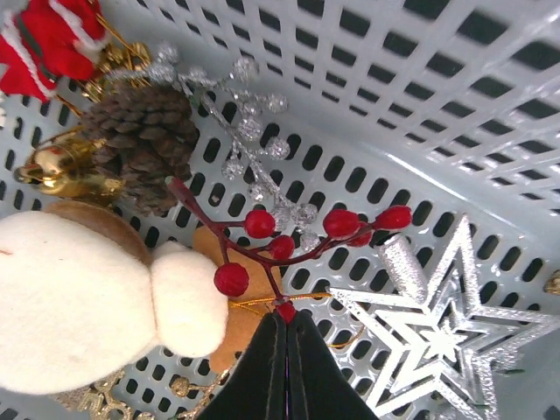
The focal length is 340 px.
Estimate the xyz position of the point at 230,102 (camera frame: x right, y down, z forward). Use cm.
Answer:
(-1.8, -4.3, 13.6)

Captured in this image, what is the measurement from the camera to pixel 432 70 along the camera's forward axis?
75 millimetres

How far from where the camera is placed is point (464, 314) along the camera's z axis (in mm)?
134

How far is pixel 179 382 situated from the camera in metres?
0.163

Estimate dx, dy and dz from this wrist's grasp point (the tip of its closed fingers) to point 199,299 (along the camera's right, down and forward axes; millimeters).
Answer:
(-33, 2, 41)

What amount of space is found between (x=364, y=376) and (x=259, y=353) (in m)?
0.099

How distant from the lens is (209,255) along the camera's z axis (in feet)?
0.466

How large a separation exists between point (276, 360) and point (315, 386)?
0.012 m

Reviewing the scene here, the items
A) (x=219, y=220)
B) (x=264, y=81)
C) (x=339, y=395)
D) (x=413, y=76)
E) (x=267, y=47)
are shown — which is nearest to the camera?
(x=339, y=395)

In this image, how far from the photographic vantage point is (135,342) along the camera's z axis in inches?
5.42

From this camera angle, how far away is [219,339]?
0.140 meters

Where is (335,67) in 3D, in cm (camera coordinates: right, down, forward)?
(1.6, -4.0, 9.5)

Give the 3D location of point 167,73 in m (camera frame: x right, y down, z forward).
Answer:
(-0.038, -0.048, 0.119)

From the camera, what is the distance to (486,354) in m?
0.135

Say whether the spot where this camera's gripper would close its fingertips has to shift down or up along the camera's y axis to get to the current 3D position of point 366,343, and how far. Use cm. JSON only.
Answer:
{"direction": "down", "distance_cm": 2.3}

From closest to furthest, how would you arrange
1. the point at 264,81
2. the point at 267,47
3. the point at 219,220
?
the point at 267,47 < the point at 264,81 < the point at 219,220

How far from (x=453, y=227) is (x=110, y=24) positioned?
0.511ft

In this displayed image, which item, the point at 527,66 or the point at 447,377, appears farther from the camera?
the point at 447,377

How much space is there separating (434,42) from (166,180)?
0.092 meters

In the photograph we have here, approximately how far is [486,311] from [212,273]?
109mm

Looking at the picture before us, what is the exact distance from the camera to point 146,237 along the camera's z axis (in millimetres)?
154

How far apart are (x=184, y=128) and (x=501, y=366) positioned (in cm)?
15.4

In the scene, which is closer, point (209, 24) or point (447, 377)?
point (209, 24)

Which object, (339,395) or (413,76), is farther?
(413,76)

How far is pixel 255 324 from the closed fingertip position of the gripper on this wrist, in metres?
0.049

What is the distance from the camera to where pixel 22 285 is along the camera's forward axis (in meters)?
0.131

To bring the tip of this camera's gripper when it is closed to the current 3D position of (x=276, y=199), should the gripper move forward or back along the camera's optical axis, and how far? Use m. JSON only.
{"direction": "forward", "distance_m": 0.045}
